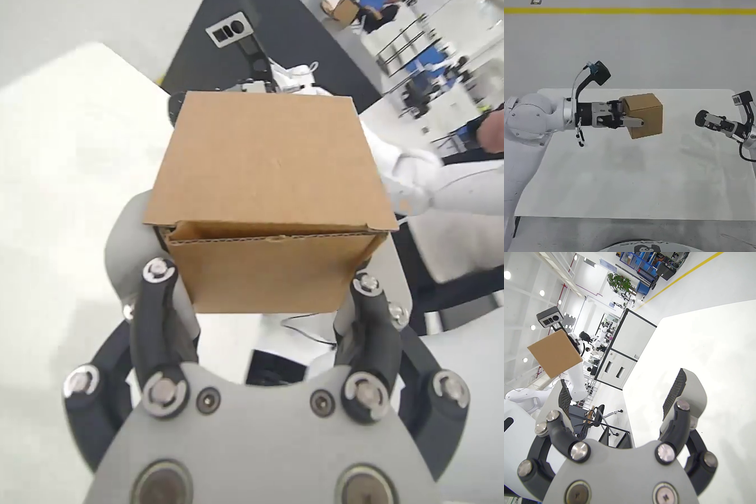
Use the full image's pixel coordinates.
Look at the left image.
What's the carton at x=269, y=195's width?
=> Around 8.4 cm
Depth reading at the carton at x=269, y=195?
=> Around 9.5 cm
